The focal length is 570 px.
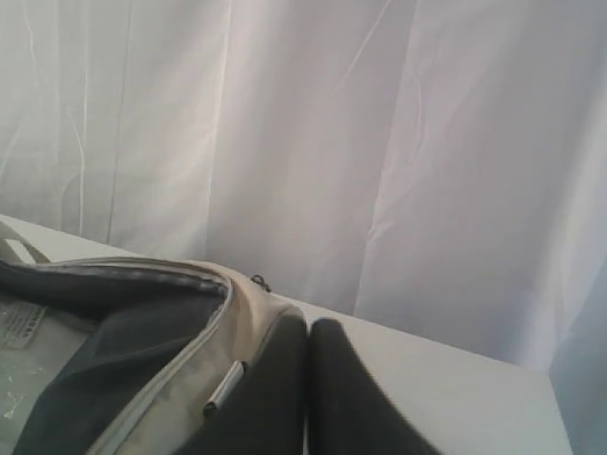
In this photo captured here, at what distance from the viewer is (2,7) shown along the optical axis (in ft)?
2.487

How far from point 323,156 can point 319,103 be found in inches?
2.56

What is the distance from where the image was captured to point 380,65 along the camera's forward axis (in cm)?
66.7

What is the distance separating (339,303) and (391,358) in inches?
4.32

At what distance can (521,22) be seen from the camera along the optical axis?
2.040ft

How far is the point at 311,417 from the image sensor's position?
3.81 inches

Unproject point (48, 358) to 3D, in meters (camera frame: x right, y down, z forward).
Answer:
(-0.207, 0.105, 0.473)

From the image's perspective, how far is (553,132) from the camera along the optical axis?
2.144 ft

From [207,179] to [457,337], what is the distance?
0.392 meters

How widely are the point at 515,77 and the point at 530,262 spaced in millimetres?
227

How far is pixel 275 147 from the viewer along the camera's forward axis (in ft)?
2.376

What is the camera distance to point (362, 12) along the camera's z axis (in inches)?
25.64

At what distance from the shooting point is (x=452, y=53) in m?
0.647

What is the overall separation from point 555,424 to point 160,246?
54.0cm

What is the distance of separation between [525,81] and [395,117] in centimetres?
14.9

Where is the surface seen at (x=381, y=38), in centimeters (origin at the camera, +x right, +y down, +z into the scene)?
(9.0, -21.9, 65.7)

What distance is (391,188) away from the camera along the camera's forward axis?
713mm

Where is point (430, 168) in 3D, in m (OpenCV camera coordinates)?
(0.155, -0.072, 0.695)
